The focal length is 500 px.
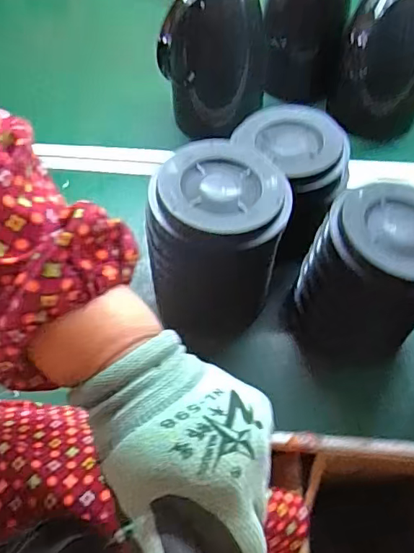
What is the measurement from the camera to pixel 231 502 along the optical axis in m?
0.215

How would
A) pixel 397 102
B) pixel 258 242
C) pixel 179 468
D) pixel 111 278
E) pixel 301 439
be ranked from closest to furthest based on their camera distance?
1. pixel 179 468
2. pixel 111 278
3. pixel 258 242
4. pixel 301 439
5. pixel 397 102

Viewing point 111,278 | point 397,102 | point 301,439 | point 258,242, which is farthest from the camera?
point 397,102

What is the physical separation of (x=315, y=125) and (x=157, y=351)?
0.355m

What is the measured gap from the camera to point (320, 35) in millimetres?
711

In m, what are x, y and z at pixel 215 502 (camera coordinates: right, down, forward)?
(0.004, 0.096, 0.215)

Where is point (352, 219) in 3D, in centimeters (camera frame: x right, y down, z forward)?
(12.6, -5.0, 42.7)

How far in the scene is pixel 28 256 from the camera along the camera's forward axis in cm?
23.2

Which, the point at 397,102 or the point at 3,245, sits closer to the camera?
the point at 3,245

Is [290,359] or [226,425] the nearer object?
[226,425]

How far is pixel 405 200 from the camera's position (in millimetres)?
442

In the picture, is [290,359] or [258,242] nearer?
[258,242]

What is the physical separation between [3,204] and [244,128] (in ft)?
1.137

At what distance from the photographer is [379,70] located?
0.628m

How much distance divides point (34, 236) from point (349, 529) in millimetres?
485

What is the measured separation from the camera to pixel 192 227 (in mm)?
398

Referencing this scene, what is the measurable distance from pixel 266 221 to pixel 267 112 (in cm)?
18.8

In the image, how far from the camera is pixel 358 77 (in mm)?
635

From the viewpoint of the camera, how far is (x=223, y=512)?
215 mm

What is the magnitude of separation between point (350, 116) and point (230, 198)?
0.357 m

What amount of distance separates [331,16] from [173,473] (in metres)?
0.678

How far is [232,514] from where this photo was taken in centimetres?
21.5

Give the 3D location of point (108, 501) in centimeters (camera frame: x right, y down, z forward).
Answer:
(-6.2, 14.0, 31.8)
